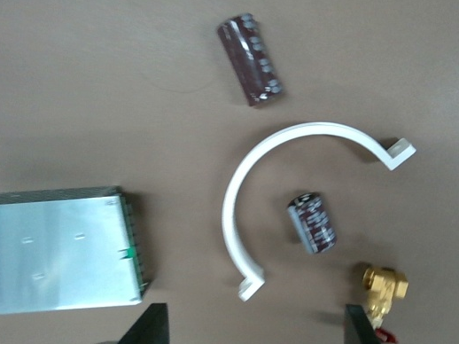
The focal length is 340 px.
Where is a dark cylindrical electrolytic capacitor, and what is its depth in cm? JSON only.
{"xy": [312, 223], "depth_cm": 29.0}
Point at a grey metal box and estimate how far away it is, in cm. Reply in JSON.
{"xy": [64, 249], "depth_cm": 27.6}
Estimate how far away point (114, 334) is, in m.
0.346
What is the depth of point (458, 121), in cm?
29.4
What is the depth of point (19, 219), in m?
0.267
